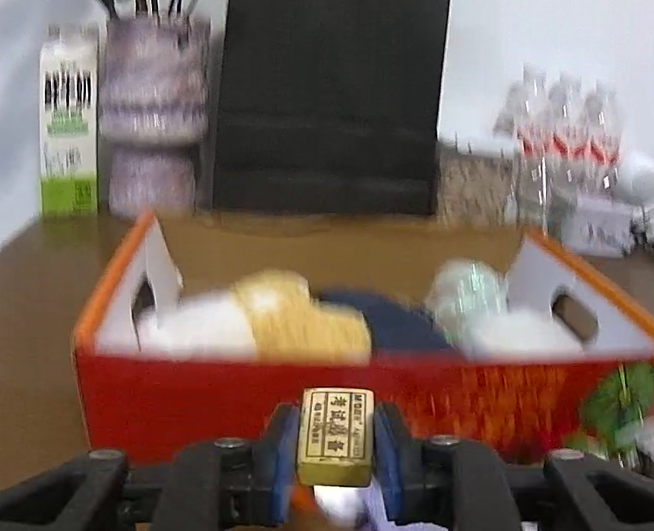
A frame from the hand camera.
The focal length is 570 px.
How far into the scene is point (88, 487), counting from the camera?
8.1 centimetres

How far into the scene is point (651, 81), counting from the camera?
75.1 centimetres

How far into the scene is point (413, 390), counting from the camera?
25.9 centimetres

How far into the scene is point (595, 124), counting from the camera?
73.7 centimetres

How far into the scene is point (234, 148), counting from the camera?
63.2 centimetres

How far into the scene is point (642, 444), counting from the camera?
27.8 centimetres

